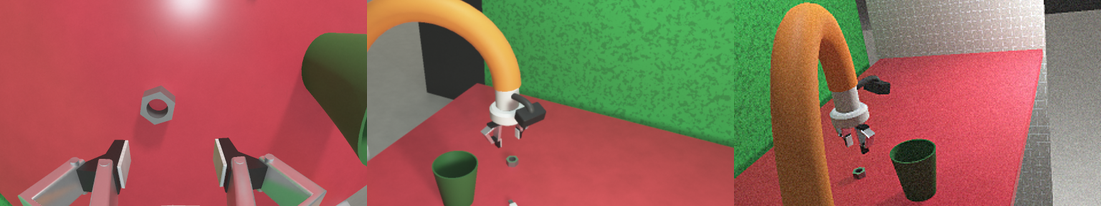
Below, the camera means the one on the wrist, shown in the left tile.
The nut at 155,114, relative to the gripper: left side or right side?
left
